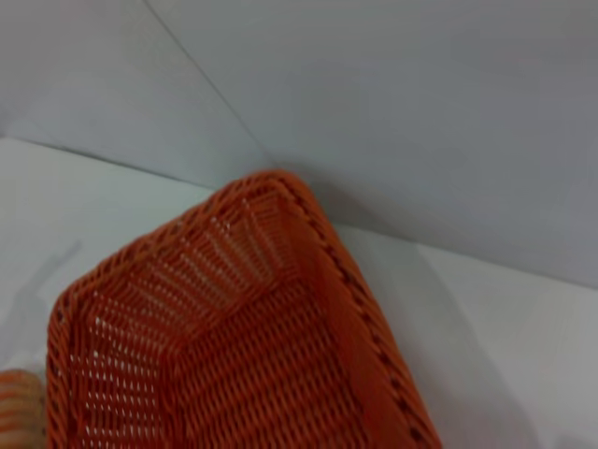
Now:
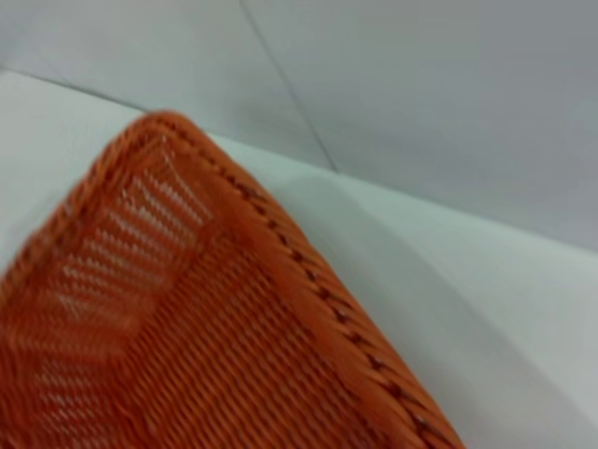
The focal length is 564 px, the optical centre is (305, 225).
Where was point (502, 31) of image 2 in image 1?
[457, 118]
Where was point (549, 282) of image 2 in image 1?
[534, 319]
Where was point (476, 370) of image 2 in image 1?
[474, 409]
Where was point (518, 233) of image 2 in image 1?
[502, 274]
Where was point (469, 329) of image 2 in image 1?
[465, 369]
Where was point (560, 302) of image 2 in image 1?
[545, 338]
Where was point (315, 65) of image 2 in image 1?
[301, 140]
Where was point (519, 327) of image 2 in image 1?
[509, 365]
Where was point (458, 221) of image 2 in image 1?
[447, 265]
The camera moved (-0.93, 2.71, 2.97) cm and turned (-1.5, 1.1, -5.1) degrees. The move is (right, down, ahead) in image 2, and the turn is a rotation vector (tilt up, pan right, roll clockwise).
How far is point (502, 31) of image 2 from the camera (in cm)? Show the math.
Same point in image 1: (457, 118)
Lens distortion: small
Corrected for the turn = (457, 118) rotated by (1.5, -1.1, 5.1) degrees = (456, 117)
Disparity in y = 117 - 31 = 86 px
Pixels from centre = 117 - 225 = -108 px
Depth = (focal length × move down - pixels from centre × move ahead) / disparity = (564 × 2.71 - (-108) × 2.97) / 86 = (1528.44 - (-320.76)) / 86 = 1849.2 / 86 = 21.5 cm
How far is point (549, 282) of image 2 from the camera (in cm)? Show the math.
Same point in image 1: (534, 319)
Lens distortion: small
Corrected for the turn = (534, 319) rotated by (1.5, -1.1, 5.1) degrees = (512, 323)
Disparity in y = 323 - 282 = 41 px
Pixels from centre = 323 - 225 = 98 px
Depth = (focal length × move down - pixels from centre × move ahead) / disparity = (564 × 2.71 - 98 × 2.97) / 41 = (1528.44 - 291.06) / 41 = 1237.38 / 41 = 30.2 cm
